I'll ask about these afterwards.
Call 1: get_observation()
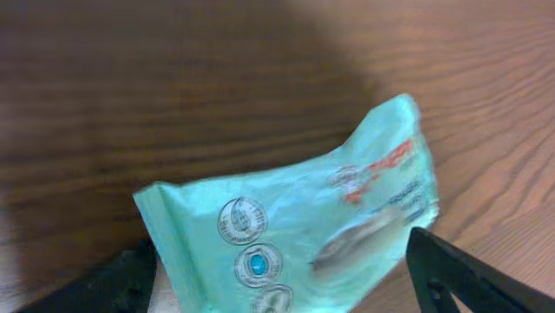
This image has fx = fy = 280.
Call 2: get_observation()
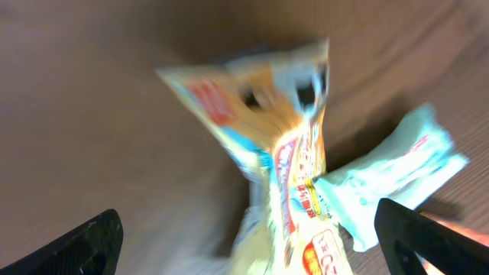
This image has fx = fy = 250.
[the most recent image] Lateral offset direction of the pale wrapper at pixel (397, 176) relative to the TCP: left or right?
right
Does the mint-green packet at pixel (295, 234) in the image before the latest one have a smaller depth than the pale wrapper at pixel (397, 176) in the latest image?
yes
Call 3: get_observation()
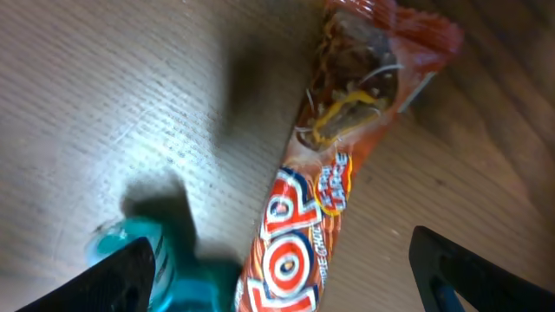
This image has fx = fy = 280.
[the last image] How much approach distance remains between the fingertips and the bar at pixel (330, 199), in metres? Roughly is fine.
0.04
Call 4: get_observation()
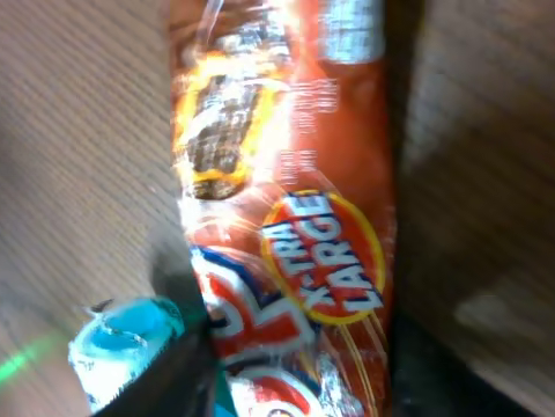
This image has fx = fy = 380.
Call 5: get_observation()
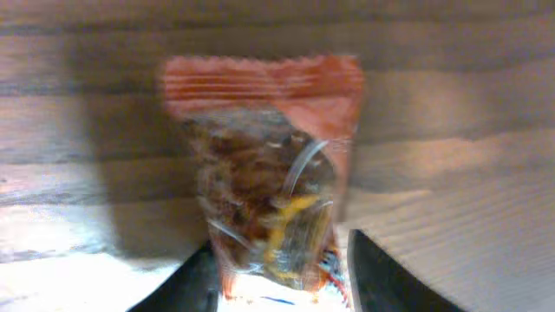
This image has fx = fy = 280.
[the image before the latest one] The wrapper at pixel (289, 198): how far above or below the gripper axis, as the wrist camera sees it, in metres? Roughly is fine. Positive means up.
0.04
